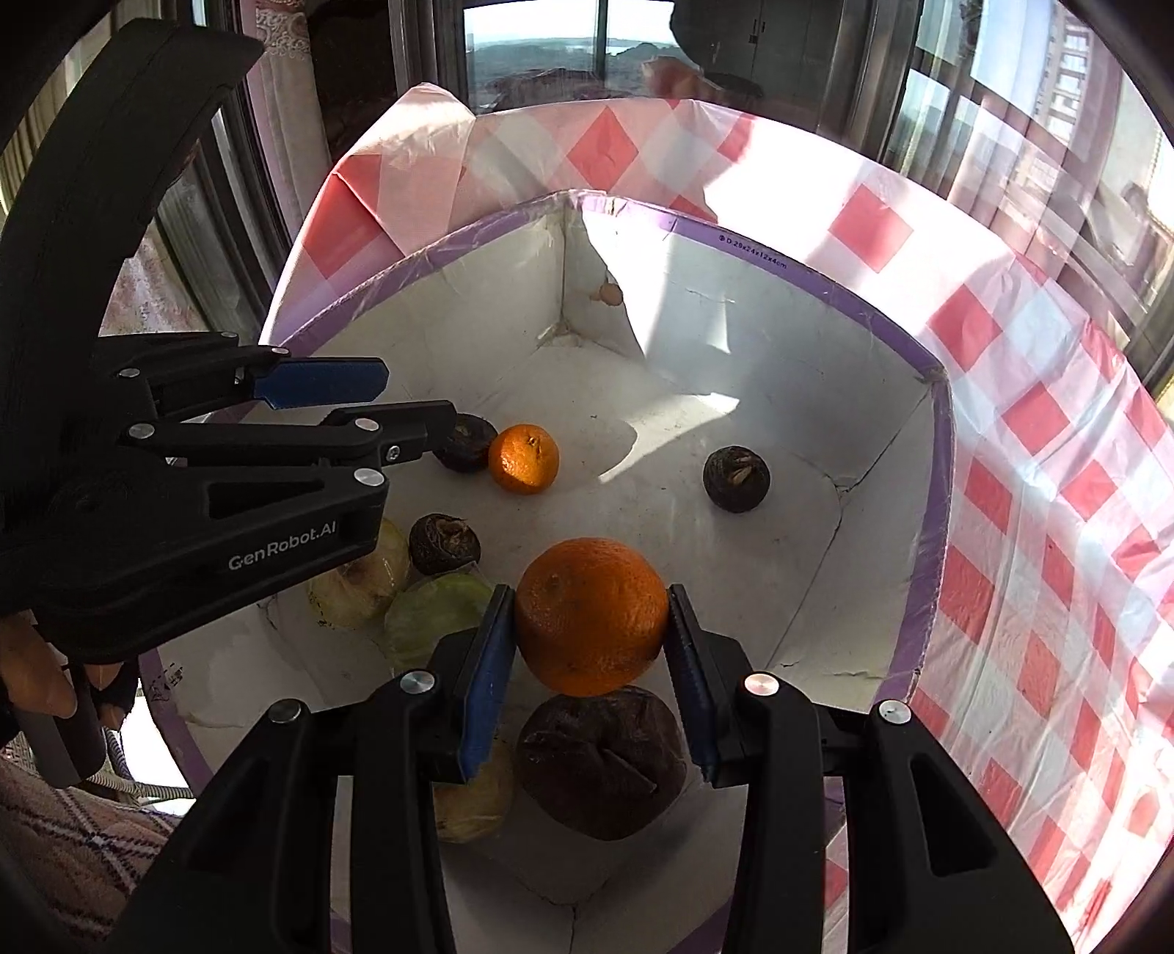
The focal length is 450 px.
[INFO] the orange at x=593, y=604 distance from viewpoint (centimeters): 9.8
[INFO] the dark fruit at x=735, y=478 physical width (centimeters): 3.9
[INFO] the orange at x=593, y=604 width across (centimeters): 3.6
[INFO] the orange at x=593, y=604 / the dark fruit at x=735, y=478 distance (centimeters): 16.5
